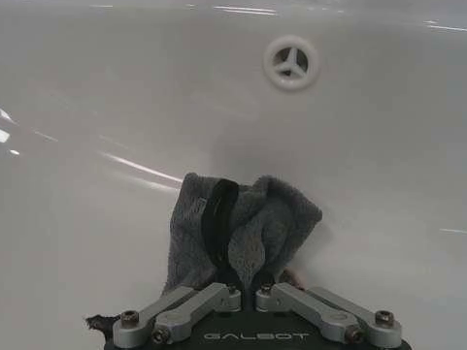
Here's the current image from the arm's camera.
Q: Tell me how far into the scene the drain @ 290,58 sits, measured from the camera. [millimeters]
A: 181 mm
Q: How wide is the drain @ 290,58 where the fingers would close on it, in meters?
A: 0.026 m
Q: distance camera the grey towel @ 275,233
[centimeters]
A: 18.6 cm
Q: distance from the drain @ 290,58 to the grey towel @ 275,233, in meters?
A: 0.086 m
